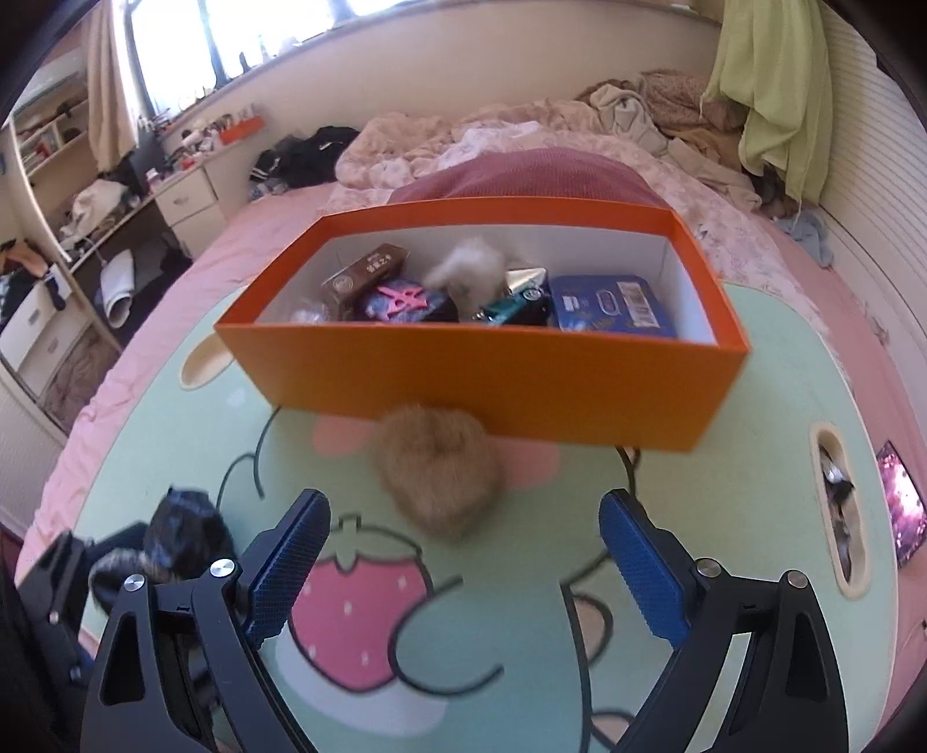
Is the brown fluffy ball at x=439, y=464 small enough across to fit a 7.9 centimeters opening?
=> yes
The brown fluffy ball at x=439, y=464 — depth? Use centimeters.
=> 13.4 centimeters
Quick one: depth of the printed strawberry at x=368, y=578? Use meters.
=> 0.135 meters
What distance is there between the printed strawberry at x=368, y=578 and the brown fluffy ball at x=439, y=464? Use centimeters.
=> 6.2 centimeters
